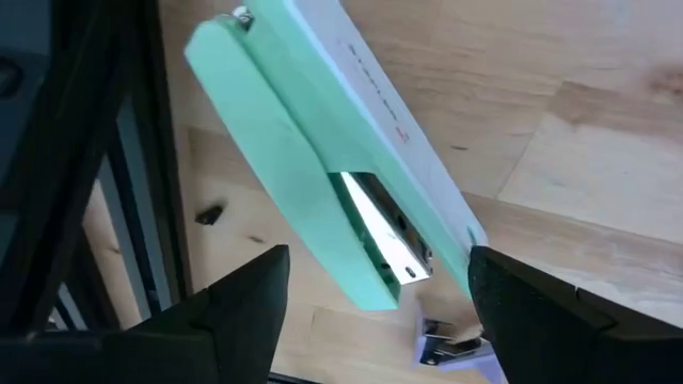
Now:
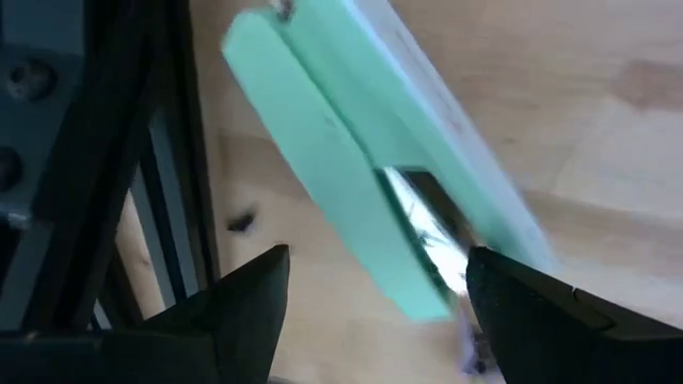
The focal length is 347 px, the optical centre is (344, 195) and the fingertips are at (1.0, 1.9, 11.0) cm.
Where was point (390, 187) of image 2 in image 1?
[343, 189]
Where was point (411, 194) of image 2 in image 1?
[363, 197]
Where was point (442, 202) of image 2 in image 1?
[391, 204]
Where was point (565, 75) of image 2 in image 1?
[509, 92]
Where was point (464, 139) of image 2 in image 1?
[408, 149]
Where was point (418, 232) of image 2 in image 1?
[371, 231]
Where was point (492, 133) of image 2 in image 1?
[442, 142]
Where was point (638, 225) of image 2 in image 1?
[575, 229]
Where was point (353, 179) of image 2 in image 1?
[309, 182]
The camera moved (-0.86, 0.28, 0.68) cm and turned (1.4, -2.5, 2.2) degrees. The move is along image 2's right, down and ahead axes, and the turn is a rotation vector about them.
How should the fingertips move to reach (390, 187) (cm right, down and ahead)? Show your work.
Match in image 1: (343, 189)
Lens distortion: small
Without the rotation = (343, 189) rotated by (-1.4, 2.5, -2.2) degrees = (358, 197)
Parallax in x = 358 - 390 = -32 px
Pixels from centre = 358 - 344 = 14 px
Depth = (focal length × move right - pixels from centre × move ahead) / parallax = (347 × (-0.86) - 14 × 0.68) / (-32) = (-298.42 - 9.52) / (-32) = -307.94 / (-32) = 9.6 cm
Right of the camera = (x - centre x) × depth / focal length = (390 - 344) × 9.6 / 347 = 1.3 cm
Down from the camera = (y - centre y) × depth / focal length = (187 - 195) × 9.6 / 347 = -0.2 cm
Offset = (right, down, depth) - fingertips = (1.3, -0.2, 9.6) - (1.0, 1.9, 11.0) = (0.3, -2.1, -1.4) cm
Between the fingers? no
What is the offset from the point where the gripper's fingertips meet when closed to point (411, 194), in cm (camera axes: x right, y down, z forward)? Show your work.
Match in image 1: (363, 197)
Lens distortion: small
Without the rotation = (363, 197) rotated by (-1.4, 2.5, -2.2) degrees = (378, 204)
Parallax in x = 378 - 411 = -33 px
Pixels from centre = 378 - 344 = 34 px
Depth = (focal length × move right - pixels from centre × move ahead) / parallax = (347 × (-0.86) - 34 × 0.68) / (-33) = (-298.42 - 23.12) / (-33) = -321.54 / (-33) = 9.7 cm
Right of the camera = (x - centre x) × depth / focal length = (411 - 344) × 9.7 / 347 = 1.9 cm
Down from the camera = (y - centre y) × depth / focal length = (194 - 195) × 9.7 / 347 = 0.0 cm
Offset = (right, down, depth) - fingertips = (1.9, 0.0, 9.7) - (1.0, 1.9, 11.0) = (0.9, -1.9, -1.3) cm
Between the fingers? no
